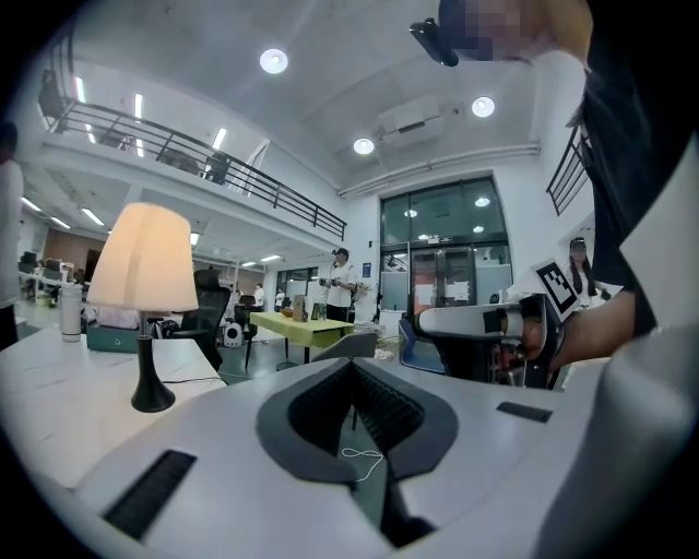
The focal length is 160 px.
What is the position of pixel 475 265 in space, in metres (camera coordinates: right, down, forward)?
(3.123, -0.319, 3.520)

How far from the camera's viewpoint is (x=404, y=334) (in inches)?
56.21

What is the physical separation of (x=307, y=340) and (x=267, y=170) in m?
4.13

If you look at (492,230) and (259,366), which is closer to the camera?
(259,366)

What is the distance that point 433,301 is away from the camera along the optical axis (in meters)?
4.04

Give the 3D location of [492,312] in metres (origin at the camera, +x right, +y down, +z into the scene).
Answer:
(0.132, 0.032, 0.124)

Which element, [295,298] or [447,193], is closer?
[295,298]

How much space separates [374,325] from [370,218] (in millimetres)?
3307

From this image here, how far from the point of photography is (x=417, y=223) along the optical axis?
4.55m

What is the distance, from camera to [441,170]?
3844 millimetres

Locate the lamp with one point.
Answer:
[143, 257]

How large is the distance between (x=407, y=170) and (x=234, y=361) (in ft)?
19.23

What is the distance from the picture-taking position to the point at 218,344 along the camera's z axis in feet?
7.67

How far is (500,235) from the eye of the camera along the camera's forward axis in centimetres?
316.7

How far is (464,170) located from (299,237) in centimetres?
476.6

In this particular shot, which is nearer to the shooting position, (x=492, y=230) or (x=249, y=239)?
(x=492, y=230)

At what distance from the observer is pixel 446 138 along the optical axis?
3.28m

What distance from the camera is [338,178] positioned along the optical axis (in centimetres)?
524.8
